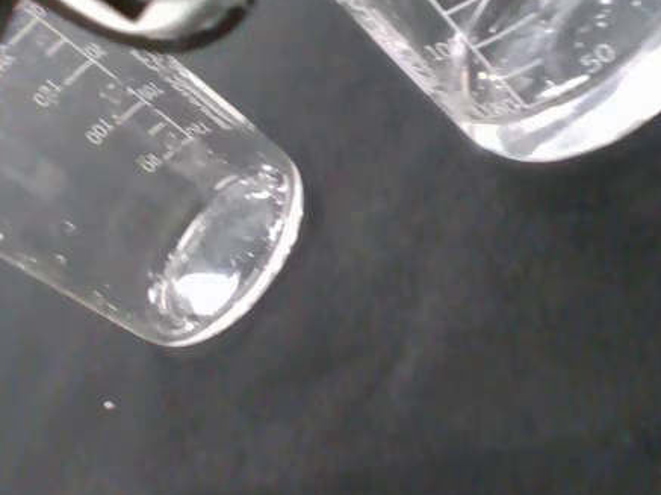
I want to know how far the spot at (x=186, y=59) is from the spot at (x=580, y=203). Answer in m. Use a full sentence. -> A string stretched from the spot at (x=186, y=59) to the spot at (x=580, y=203) would measure 0.209 m.
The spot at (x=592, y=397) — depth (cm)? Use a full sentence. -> The camera is separated from the spot at (x=592, y=397) by 14.8 cm.
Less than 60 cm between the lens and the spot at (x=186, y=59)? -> Yes.
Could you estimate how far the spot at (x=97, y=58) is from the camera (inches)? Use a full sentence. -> The spot at (x=97, y=58) is at a depth of 7.9 in.
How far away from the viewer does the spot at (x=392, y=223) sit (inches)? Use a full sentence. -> From the lens, the spot at (x=392, y=223) is about 8.2 in away.
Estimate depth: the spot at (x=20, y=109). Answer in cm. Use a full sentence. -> In this image, the depth of the spot at (x=20, y=109) is roughly 19.5 cm.
